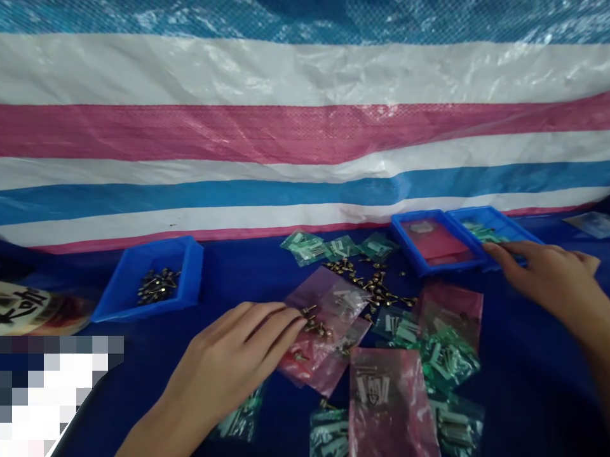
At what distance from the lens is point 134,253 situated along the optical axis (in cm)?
37.1

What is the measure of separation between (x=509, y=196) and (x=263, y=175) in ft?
1.458

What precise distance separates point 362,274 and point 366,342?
0.382 feet

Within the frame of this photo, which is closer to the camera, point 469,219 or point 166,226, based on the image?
point 469,219

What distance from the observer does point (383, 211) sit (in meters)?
0.347

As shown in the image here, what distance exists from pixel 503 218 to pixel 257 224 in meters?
0.455

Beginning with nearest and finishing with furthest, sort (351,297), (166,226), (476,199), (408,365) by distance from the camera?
(408,365) < (351,297) < (476,199) < (166,226)

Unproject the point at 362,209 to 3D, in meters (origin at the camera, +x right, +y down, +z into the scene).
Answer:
(0.105, -0.046, 0.355)

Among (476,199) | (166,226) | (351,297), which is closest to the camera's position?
(351,297)

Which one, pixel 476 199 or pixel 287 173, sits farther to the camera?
pixel 476 199

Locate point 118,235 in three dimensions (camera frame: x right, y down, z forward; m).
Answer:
(-0.346, 0.017, 0.438)

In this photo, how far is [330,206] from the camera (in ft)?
1.207

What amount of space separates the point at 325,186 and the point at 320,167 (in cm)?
7.1

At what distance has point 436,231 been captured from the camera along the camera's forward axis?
0.320 metres

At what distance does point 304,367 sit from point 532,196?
53.9cm

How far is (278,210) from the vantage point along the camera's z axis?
1.270 feet

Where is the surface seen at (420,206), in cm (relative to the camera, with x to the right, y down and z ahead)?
(22.2, -5.8, 35.5)

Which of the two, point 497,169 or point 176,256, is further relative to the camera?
point 176,256

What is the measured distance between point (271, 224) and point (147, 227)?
228 mm

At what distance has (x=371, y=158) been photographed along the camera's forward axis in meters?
0.254

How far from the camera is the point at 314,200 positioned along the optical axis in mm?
355

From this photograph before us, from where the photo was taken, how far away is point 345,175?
266 mm

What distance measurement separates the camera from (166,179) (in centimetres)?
32.4
